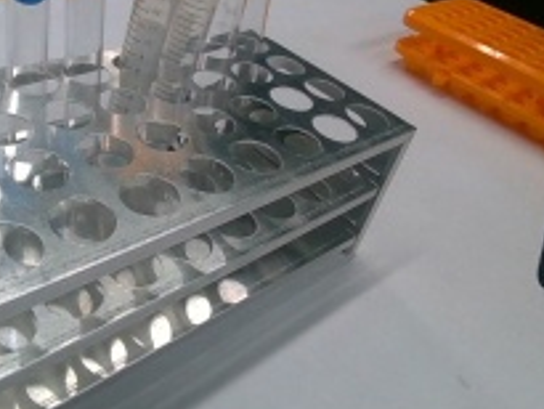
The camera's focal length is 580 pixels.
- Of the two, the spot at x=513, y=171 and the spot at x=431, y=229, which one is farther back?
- The spot at x=513, y=171
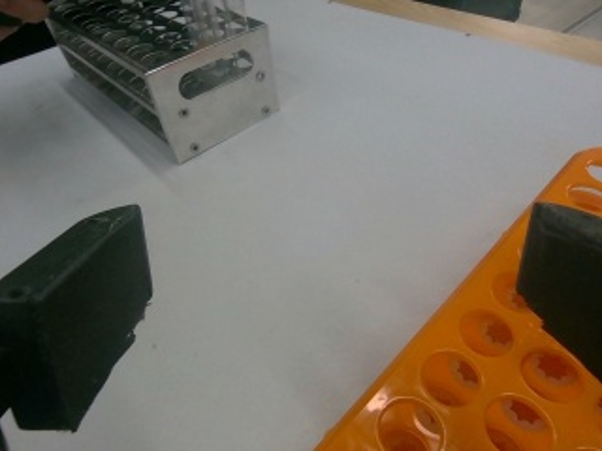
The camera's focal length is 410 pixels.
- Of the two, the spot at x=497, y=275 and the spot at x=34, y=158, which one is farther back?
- The spot at x=34, y=158
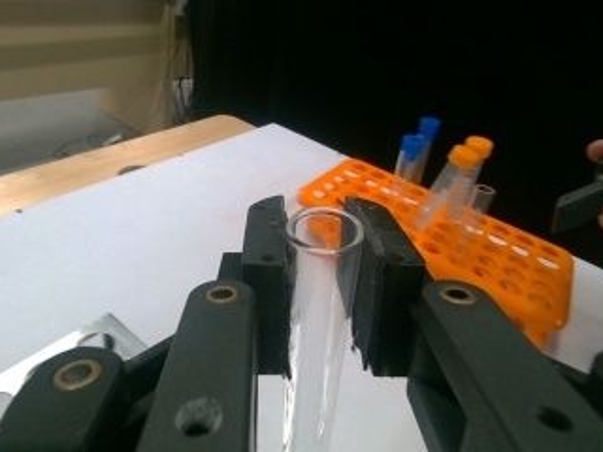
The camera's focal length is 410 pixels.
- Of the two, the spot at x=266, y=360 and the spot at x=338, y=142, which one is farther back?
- The spot at x=338, y=142
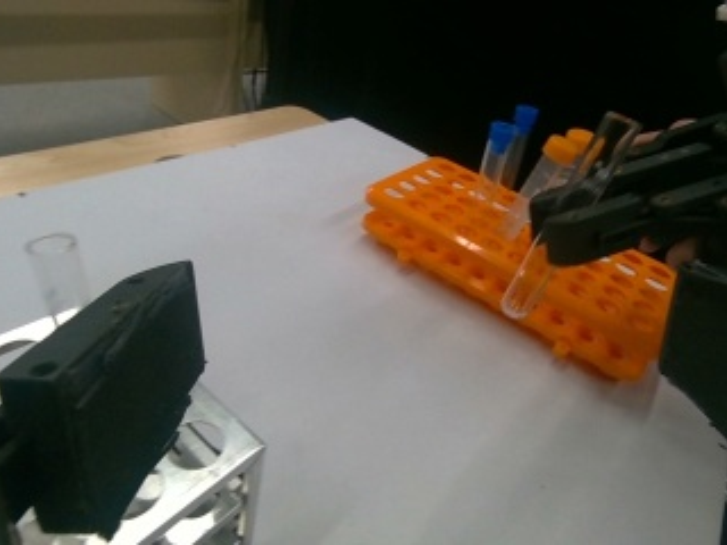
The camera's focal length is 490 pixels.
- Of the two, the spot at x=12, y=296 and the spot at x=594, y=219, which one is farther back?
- The spot at x=12, y=296
